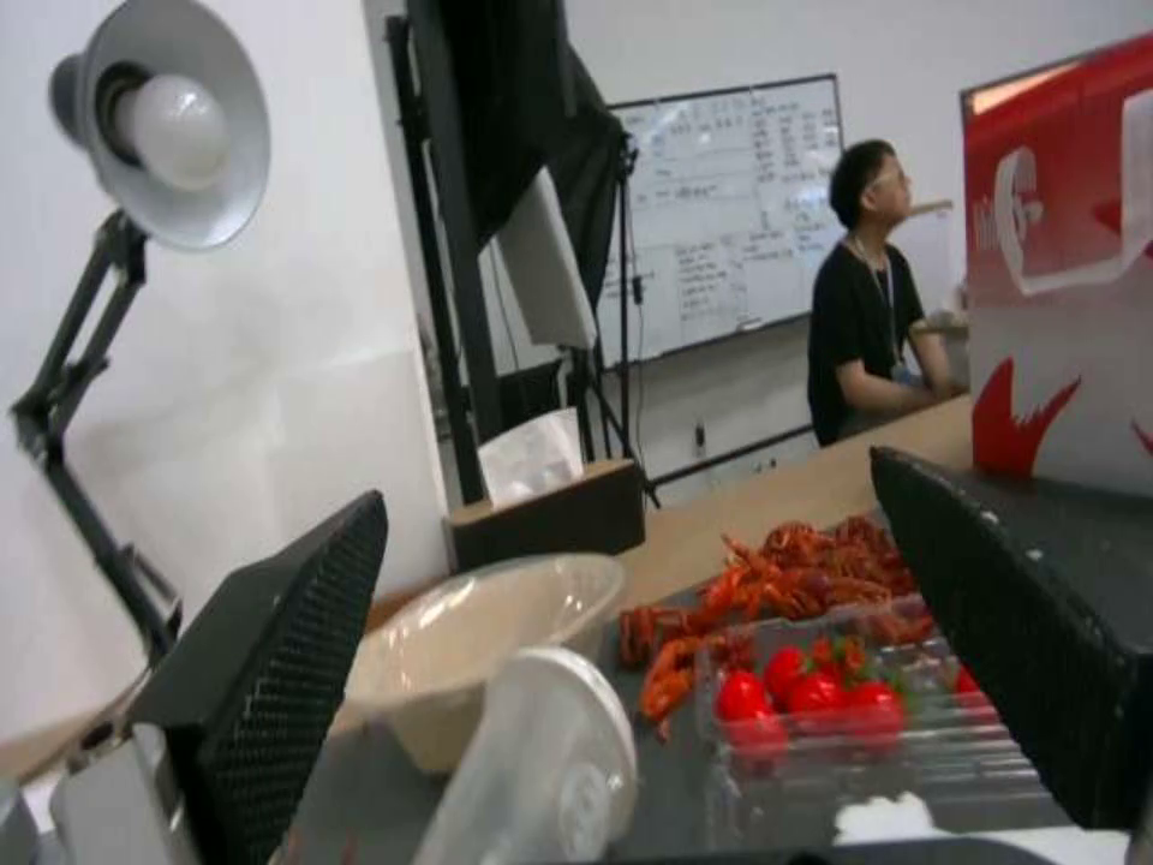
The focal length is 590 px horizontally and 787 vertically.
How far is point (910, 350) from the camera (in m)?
1.947
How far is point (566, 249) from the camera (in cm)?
123.0
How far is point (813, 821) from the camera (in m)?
0.274
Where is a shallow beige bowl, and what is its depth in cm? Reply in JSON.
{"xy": [547, 596], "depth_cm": 45.4}
